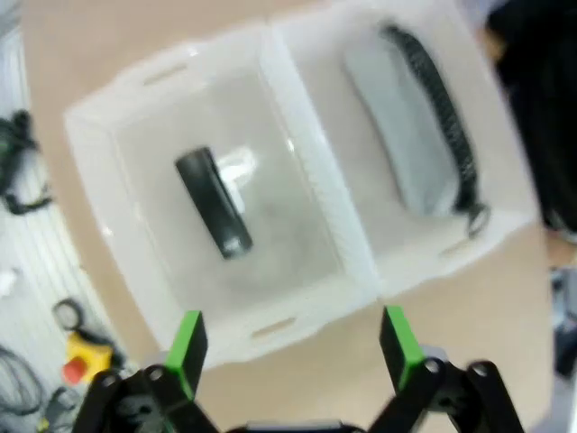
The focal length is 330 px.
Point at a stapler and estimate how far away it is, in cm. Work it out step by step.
Position in the image: (214, 204)
Endpoints: (189, 151), (241, 254)
Span in the image = sqrt((241 - 189)^2 + (254 - 151)^2) = 115 px
Real span ≈ 11.2 cm
Distance from the camera = focal length * real span / span in the image = 330 * 11.2 / 115 = 32.1 cm
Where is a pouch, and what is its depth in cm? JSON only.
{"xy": [407, 126], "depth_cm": 30.2}
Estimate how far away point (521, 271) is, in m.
0.39
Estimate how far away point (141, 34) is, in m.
0.32
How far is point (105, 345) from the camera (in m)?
0.48
